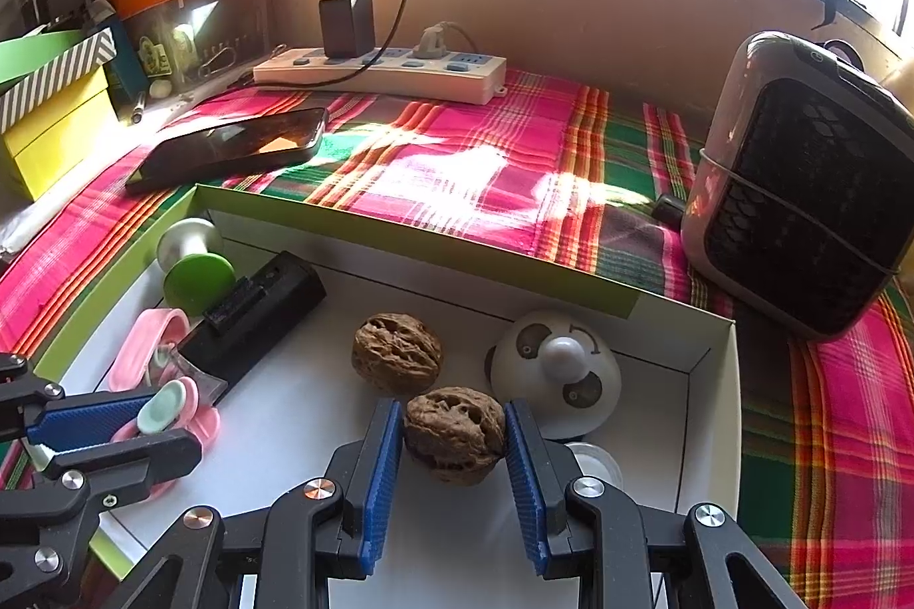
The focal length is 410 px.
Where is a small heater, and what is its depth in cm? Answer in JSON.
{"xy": [789, 250], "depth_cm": 13.2}
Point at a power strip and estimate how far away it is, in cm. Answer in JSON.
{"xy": [471, 79], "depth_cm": 28.9}
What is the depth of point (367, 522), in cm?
7.1
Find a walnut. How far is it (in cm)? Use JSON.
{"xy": [453, 433], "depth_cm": 10.4}
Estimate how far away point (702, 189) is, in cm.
15.9
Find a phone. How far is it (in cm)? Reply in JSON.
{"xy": [257, 145], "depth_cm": 24.2}
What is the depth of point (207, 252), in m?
0.15
